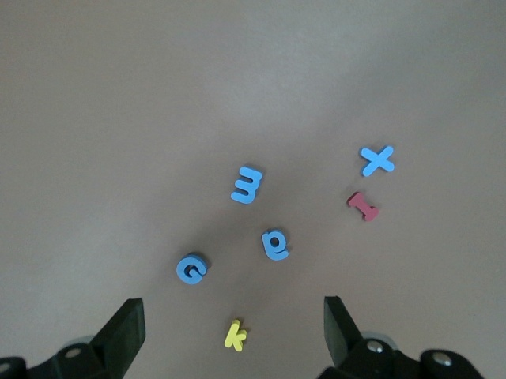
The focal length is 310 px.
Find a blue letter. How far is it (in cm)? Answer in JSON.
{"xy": [277, 252], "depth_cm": 33.1}
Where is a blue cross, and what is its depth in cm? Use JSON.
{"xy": [378, 159], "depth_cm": 30.5}
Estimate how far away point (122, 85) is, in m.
0.308
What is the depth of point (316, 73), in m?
0.298
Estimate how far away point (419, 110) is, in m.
0.300
